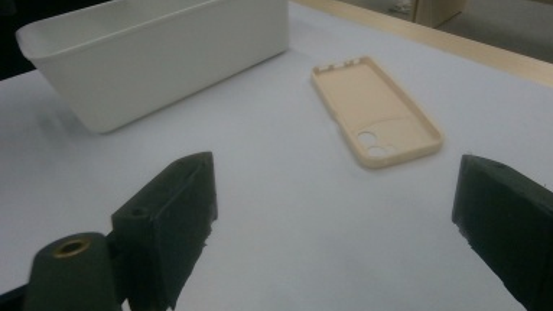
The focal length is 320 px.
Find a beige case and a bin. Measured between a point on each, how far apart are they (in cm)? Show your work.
Beige case: at (371, 107), depth: about 33.4 cm
Bin: at (165, 39), depth: about 31.2 cm
Gap in the image plane: about 22.0 cm
Depth gap = 33.4 - 31.2 = 2.2 cm
Total distance = sqrt(gap in the image plane^2 + depth gap^2) = sqrt(22.0^2 + 2.2^2) = 22.1 cm
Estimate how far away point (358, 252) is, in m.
0.220
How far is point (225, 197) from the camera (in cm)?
26.1
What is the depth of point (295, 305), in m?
0.198
